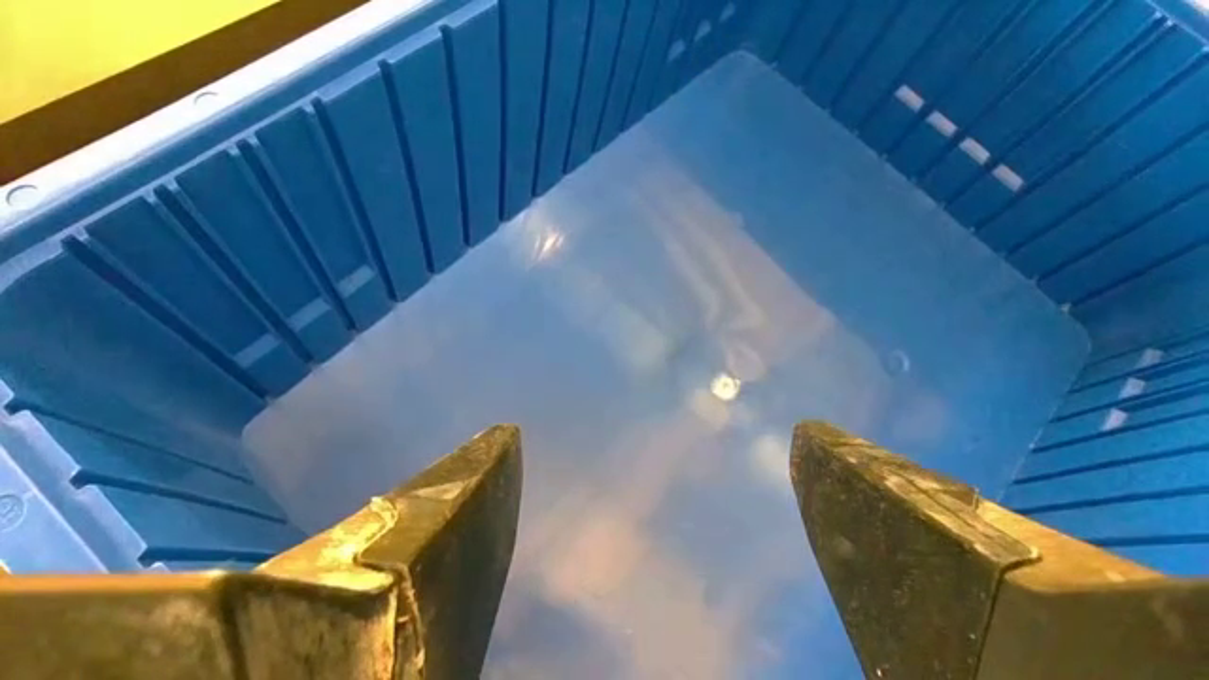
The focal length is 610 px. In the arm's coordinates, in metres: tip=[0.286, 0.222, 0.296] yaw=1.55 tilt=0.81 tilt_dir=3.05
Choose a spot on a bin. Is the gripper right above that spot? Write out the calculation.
Bin: pixel (652, 227)
Spot straight below the gripper: (598, 578)
Error right in the picture ~ 0.033 m
Error up in the picture ~ 0.206 m
Picture right, in the arm's axes = (cos(yaw), sin(yaw)) = (cos(1.55), sin(1.55)) = (0.021, 1.000)
Picture up, in the arm's axes = (-sin(yaw), cos(yaw)) = (-1.000, 0.021)
Move = error right * picture right + error up * picture up = 0.033 * (0.021, 1.000) + 0.206 * (-1.000, 0.021) = (-0.205, 0.037) m
Goal = tip + move = (0.286, 0.222) + (-0.205, 0.037) = (0.081, 0.259) m
Distance to move = sqrt((-0.205)**2 + 0.037**2) = 0.208 m
Lined up (within 0.02 m)? 0.208 >= 0.02, so no
